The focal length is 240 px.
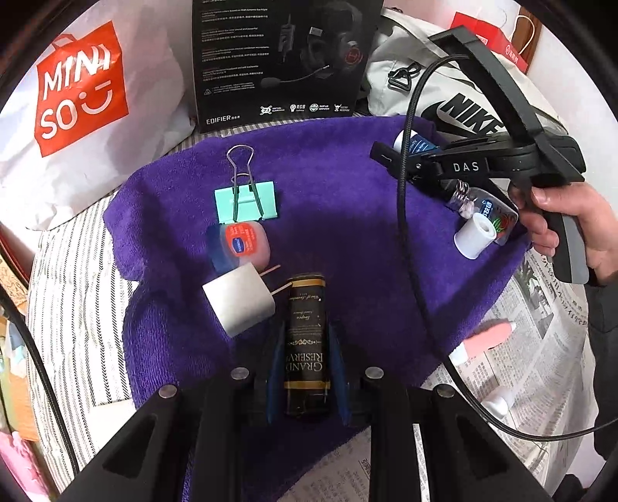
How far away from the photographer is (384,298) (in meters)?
0.145

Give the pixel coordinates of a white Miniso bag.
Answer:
[80, 96]

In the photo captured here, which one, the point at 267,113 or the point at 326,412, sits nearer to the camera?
the point at 326,412

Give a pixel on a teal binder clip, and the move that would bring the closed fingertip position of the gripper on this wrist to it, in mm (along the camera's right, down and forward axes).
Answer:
(247, 199), offset (-39, -82, 22)

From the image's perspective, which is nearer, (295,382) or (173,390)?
(173,390)

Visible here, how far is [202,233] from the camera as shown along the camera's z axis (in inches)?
5.90

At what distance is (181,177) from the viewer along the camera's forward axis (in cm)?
15.3

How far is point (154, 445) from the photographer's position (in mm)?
40

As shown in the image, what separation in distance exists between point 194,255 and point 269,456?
0.411 ft

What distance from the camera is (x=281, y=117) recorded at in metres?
0.250

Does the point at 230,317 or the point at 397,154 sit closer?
the point at 230,317

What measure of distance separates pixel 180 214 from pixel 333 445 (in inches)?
6.92

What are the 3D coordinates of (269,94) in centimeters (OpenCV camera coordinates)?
(-4.1, -19.8, 21.6)

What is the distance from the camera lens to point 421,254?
0.167 m

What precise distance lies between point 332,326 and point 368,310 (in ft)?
0.122

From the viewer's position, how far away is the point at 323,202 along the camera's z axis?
7.06 inches

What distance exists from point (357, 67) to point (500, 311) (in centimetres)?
31.3

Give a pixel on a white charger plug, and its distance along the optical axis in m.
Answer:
(240, 299), 0.107 m

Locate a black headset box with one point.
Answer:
[281,62]

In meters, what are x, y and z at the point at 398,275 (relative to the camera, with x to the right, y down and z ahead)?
(0.064, 0.005, 0.155)

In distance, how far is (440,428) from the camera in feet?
0.162

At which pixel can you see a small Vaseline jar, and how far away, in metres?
[241, 243], 0.129 metres

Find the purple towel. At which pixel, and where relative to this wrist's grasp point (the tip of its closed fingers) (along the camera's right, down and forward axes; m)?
(347, 216), offset (0.032, -0.075, 0.045)
